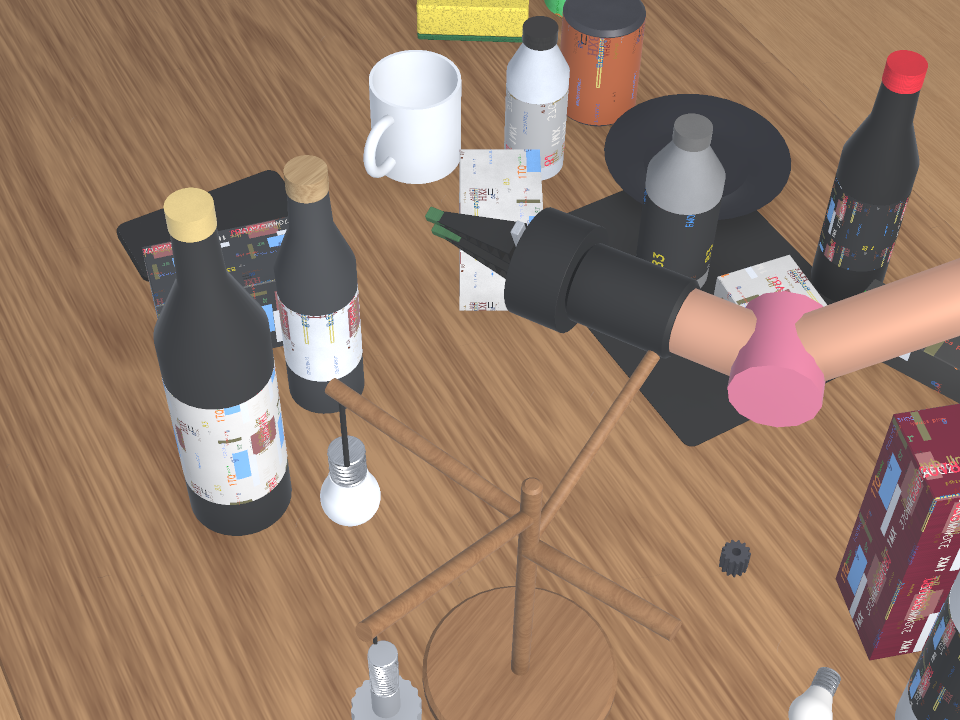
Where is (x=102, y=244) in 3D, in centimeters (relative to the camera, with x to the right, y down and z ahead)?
(-32.4, -9.9, 132.7)

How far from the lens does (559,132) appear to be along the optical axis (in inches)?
53.29

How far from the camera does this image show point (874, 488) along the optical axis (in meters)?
1.021

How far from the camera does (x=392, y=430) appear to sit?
943 mm

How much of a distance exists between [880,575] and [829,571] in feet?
0.305

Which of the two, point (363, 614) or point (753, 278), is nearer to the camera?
point (363, 614)

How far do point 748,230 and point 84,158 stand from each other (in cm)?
59.8

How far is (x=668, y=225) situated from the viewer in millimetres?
1235

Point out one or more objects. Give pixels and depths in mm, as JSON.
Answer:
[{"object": "bottle", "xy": [872, 185], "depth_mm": 1191}]

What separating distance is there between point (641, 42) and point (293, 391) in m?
0.458

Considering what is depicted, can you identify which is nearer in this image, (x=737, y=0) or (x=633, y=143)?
(x=633, y=143)

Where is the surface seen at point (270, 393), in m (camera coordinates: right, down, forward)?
(-0.142, 0.023, 1.049)

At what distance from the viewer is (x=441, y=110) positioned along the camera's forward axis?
1.325 meters

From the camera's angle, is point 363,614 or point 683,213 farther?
point 683,213

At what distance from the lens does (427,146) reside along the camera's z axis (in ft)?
4.425

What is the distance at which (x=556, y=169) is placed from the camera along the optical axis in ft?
4.549

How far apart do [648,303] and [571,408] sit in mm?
214

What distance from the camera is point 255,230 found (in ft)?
4.038
